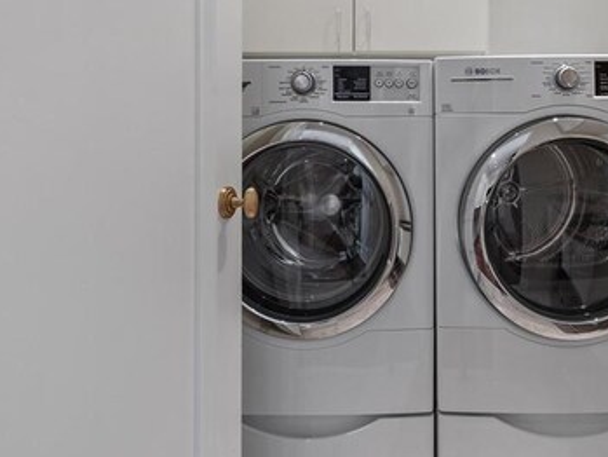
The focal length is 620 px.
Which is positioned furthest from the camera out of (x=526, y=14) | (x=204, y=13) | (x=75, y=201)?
(x=526, y=14)

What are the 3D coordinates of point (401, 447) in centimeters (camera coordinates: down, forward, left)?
(55, 160, -25)

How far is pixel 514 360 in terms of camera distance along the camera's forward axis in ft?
5.04

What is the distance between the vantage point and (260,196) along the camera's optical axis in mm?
1639

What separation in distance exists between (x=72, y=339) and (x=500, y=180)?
1.15 m

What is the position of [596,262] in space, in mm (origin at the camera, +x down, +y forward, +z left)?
(88, 1496, -741)

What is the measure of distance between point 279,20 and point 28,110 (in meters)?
1.85

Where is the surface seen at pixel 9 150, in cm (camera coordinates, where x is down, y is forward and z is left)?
(-6, 53, 23)

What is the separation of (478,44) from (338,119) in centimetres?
88

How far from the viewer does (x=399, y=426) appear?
63.0 inches

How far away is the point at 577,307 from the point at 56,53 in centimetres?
134

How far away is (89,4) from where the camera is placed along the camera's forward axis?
620 mm

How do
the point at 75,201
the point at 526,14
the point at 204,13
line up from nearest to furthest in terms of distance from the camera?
the point at 75,201 < the point at 204,13 < the point at 526,14

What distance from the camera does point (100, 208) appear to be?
0.66 metres

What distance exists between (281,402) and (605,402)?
2.68ft

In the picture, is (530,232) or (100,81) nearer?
(100,81)

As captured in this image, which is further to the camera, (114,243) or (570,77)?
(570,77)

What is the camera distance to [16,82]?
0.53 meters

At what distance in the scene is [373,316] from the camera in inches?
62.2

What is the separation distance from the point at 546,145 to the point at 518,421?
0.71m

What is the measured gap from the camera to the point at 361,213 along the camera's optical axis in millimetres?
1602

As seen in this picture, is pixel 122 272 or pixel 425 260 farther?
pixel 425 260

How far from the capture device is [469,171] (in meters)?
1.52
